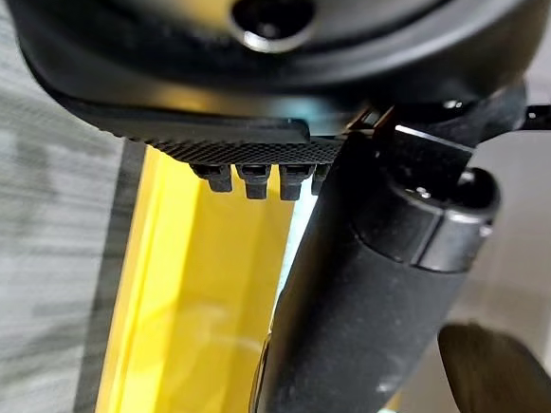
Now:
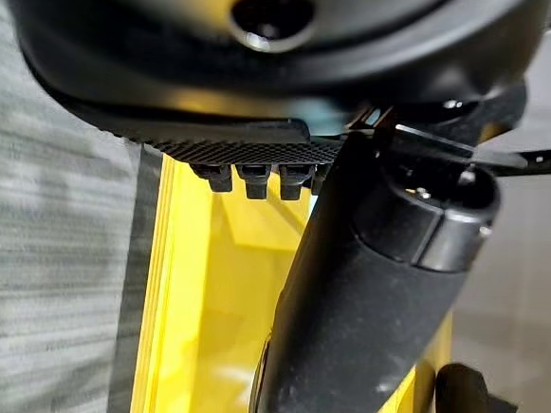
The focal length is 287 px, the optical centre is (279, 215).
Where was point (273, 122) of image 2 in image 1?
on the gripper
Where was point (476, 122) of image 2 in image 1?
on the gripper
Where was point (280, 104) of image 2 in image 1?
on the gripper
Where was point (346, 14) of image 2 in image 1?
on the gripper
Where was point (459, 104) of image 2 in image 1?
on the gripper
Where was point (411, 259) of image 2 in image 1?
on the gripper
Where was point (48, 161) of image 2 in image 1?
hidden
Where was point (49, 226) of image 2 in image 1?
[29, 125]
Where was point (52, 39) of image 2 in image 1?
on the gripper
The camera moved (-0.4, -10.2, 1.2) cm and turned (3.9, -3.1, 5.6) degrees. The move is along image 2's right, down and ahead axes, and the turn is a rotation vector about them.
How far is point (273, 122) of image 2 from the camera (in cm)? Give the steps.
Same point in image 1: it moves with the camera, so can't triangulate
Estimated depth ≈ 6.4 cm
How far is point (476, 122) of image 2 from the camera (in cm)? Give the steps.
Same point in image 1: it moves with the camera, so can't triangulate
Estimated depth ≈ 5.8 cm
